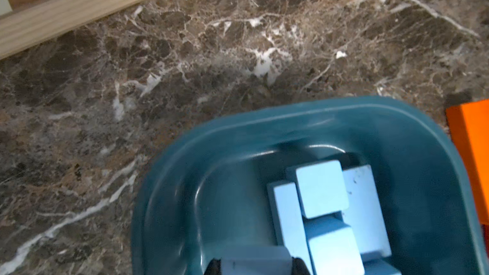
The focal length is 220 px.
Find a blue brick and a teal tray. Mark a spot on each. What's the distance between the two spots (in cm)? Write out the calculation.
Blue brick: pixel (319, 178), depth ≈ 13.5 cm
Teal tray: pixel (202, 203), depth ≈ 15.6 cm
Gap across the image ≈ 8.1 cm
Depth gap = 15.6 - 13.5 = 2.1 cm
Total distance = √(gap across the image² + depth gap²) = √(8.1² + 2.1²) = 8.4 cm
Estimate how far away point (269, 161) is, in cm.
16.3
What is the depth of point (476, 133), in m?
0.17
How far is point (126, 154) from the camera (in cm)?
16.0
